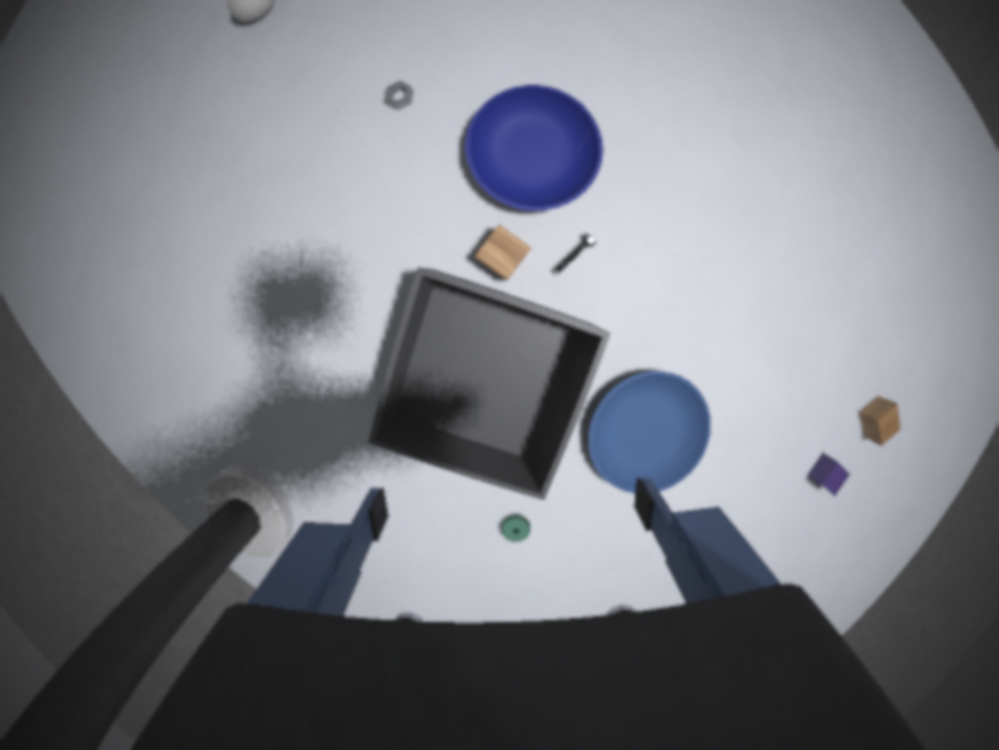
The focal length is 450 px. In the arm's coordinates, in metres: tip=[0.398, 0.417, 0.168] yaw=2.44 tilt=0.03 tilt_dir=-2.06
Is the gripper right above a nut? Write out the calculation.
Nut: at (397, 88)
Going straight down, the gripper lands at: (507, 367)
Gap right in the picture ≈ -0.075 m
Gap up in the picture ≈ 0.218 m
Picture right, in the arm's axes = (cos(yaw), sin(yaw)) = (cos(2.44), sin(2.44)) = (-0.764, 0.645)
Picture up, in the arm's axes = (-sin(yaw), cos(yaw)) = (-0.645, -0.764)
Move = gap right × picture right + gap up × picture up = -0.075 × (-0.764, 0.645) + 0.218 × (-0.645, -0.764) = (-0.083, -0.215) m
Target = tip + move = (0.398, 0.417) + (-0.083, -0.215) = (0.315, 0.202) m
Distance to move = √((-0.083)² + (-0.215)²) = 0.230 m
Lined up (within 0.02 m)? 0.230 ≥ 0.02, so no
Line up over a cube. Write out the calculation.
Cube: at (502, 252)
Going straight down, the gripper lands at: (507, 367)
Gap right in the picture ≈ 0.000 m
Gap up in the picture ≈ 0.082 m
Picture right, in the arm's axes = (cos(yaw), sin(yaw)) = (cos(2.44), sin(2.44)) = (-0.764, 0.645)
Picture up, in the arm's axes = (-sin(yaw), cos(yaw)) = (-0.645, -0.764)
Move = gap right × picture right + gap up × picture up = 0.000 × (-0.764, 0.645) + 0.082 × (-0.645, -0.764) = (-0.053, -0.063) m
Target = tip + move = (0.398, 0.417) + (-0.053, -0.063) = (0.345, 0.354) m
Distance to move = √((-0.053)² + (-0.063)²) = 0.082 m
Lined up already (within 0.02 m)? 0.082 ≥ 0.02, so no
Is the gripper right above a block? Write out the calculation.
Block: at (828, 473)
Going straight down, the gripper lands at: (507, 367)
Gap right in the picture ≈ 0.293 m
Gap up in the picture ≈ -0.105 m
Picture right, in the arm's axes = (cos(yaw), sin(yaw)) = (cos(2.44), sin(2.44)) = (-0.764, 0.645)
Picture up, in the arm's axes = (-sin(yaw), cos(yaw)) = (-0.645, -0.764)
Move = gap right × picture right + gap up × picture up = 0.293 × (-0.764, 0.645) + (-0.105) × (-0.645, -0.764) = (-0.156, 0.269) m
Target = tip + move = (0.398, 0.417) + (-0.156, 0.269) = (0.242, 0.686) m
Distance to move = √((-0.156)² + 0.269²) = 0.311 m
Lined up (within 0.02 m)? 0.311 ≥ 0.02, so no
